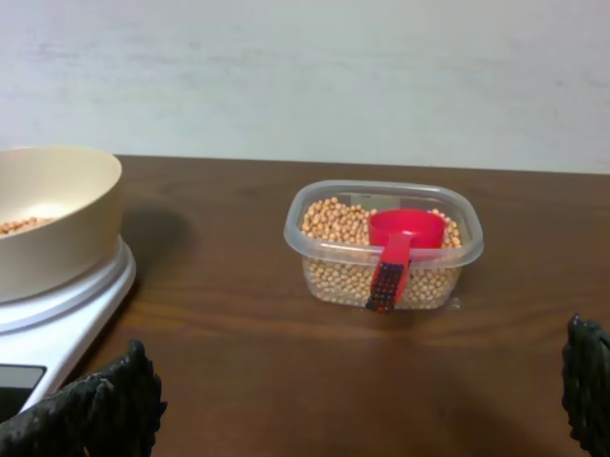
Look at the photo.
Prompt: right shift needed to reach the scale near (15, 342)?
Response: No.

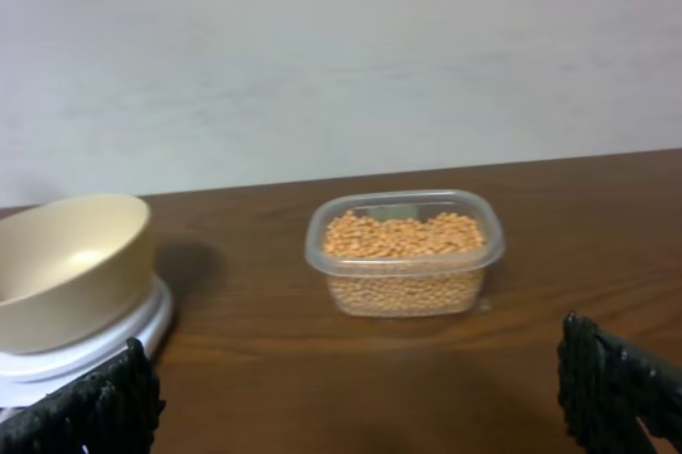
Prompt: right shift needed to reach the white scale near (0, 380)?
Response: No.

